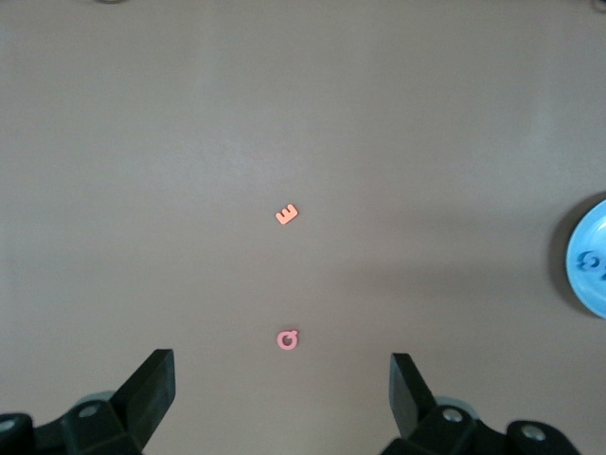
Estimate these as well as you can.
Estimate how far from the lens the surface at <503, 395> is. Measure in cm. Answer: 58.9
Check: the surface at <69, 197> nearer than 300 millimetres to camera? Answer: No
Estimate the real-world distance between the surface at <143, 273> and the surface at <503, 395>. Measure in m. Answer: 0.632
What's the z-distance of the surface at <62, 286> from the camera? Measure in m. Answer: 0.651
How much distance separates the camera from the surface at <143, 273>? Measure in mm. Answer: 631
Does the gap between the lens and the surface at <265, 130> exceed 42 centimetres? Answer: Yes
